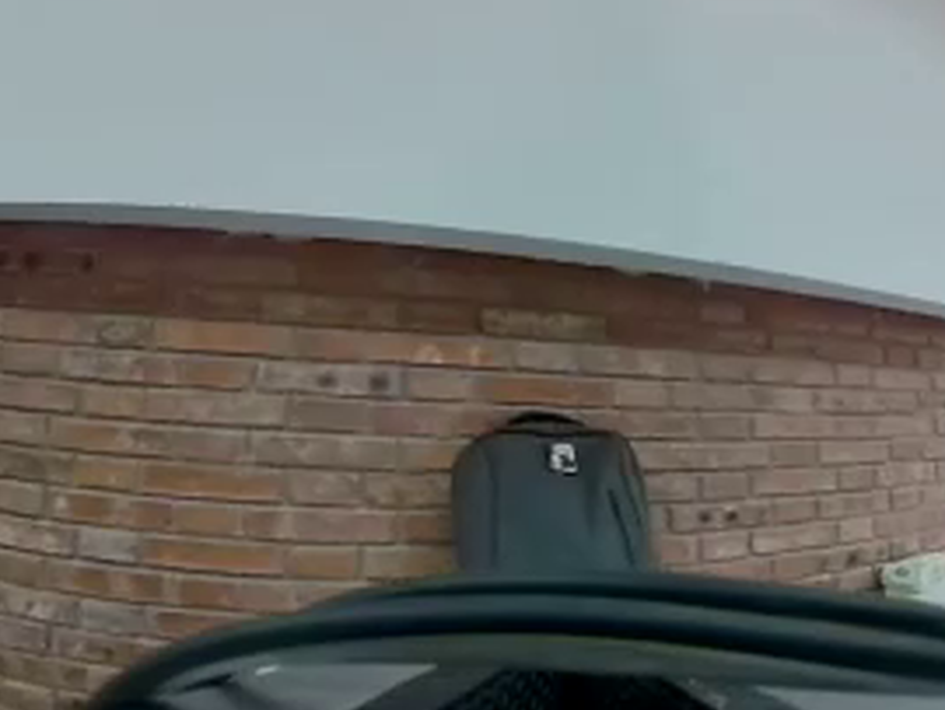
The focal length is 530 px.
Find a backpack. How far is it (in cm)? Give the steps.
Position in the image: (551, 508)
Edges: (449, 494), (645, 494)
Size in pixels = 645 − 449 = 196 px
Real size ≈ 28.3 cm
Depth = focal length × real size / size in pixels = 530 × 28.3 / 196 = 76.5 cm
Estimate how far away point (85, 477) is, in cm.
67.4
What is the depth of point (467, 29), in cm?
79.6
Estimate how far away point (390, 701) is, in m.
0.073
